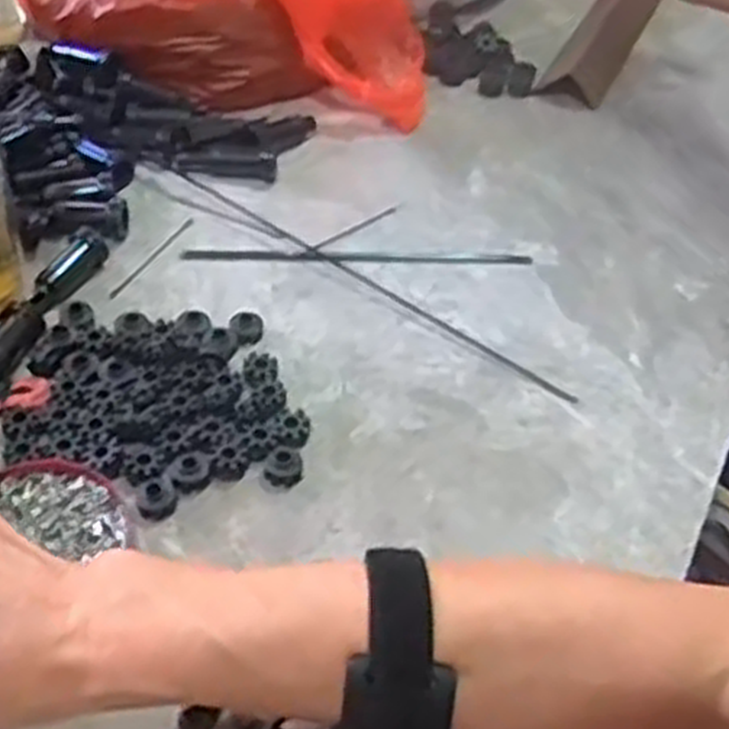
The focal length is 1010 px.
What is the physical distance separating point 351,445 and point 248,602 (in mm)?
190

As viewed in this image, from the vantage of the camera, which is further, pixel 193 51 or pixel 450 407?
pixel 193 51

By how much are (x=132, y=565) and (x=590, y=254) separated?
15.67 inches

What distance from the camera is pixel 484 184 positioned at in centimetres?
68.9

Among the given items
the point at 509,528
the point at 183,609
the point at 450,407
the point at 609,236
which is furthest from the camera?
the point at 609,236

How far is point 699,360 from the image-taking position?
0.59 metres

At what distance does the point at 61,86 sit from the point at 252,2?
0.472 feet

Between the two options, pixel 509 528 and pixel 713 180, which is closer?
pixel 509 528

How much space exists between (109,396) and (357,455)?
130mm

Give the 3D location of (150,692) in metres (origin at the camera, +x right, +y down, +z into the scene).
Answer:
(-0.069, 0.106, 0.323)

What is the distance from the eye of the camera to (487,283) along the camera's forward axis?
2.041ft

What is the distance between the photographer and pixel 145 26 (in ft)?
2.21

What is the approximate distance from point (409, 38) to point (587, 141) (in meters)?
0.15

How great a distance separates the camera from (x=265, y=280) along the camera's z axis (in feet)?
1.97

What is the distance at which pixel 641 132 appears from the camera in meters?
0.76

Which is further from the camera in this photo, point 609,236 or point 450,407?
point 609,236

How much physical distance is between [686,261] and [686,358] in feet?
0.29

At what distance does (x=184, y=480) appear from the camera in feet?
1.59

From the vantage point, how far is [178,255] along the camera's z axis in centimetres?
60.7

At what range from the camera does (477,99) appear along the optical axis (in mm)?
765

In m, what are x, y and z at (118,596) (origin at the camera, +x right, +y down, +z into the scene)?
(-0.082, 0.077, 0.333)

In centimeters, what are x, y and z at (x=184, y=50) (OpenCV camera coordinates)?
(-12.2, -21.3, 67.9)

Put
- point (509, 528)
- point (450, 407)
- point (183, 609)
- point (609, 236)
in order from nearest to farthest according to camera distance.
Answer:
point (183, 609)
point (509, 528)
point (450, 407)
point (609, 236)
